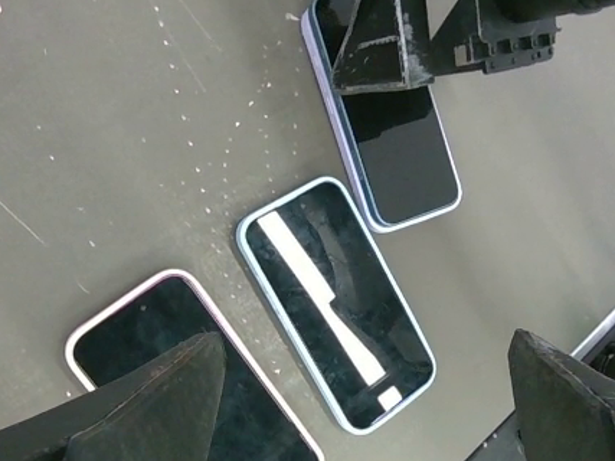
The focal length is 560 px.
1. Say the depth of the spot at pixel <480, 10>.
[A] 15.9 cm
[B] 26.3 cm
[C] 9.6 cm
B
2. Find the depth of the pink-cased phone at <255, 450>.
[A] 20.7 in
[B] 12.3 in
B
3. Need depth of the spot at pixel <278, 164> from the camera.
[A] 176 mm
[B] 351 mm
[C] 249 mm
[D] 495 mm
B
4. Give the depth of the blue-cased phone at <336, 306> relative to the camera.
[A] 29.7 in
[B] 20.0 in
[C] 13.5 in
C
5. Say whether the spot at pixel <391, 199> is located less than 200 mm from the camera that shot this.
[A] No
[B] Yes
A
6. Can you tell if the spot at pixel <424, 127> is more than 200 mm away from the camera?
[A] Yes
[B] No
A
